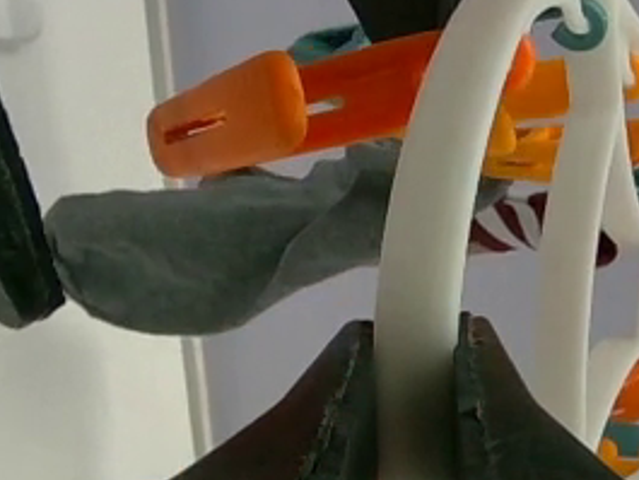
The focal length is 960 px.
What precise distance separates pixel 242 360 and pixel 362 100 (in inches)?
23.23

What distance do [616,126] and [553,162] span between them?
15mm

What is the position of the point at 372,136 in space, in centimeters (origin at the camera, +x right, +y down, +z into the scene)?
(0.9, -1.7, 15.6)

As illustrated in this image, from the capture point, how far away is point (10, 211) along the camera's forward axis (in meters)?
0.114

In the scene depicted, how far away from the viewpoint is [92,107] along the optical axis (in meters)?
0.675

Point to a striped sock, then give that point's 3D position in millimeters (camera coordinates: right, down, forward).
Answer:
(509,220), at (40, -4, 197)

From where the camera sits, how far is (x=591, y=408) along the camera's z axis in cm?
20.2

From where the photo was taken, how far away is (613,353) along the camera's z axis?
0.219 m

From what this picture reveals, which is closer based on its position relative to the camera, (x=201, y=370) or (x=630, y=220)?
(x=630, y=220)

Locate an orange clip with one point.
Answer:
(329,97)

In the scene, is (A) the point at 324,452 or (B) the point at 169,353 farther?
(B) the point at 169,353

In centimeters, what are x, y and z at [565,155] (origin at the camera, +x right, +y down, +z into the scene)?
(5.0, -1.7, 18.8)

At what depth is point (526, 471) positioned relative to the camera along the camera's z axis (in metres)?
0.084

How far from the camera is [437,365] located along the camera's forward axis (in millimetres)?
124

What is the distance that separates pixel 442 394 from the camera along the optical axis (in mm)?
124

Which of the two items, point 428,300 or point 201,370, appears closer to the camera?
point 428,300

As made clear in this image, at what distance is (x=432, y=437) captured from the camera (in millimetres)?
124

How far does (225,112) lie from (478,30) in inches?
1.85

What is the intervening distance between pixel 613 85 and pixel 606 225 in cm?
4.1

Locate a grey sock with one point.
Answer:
(196, 244)
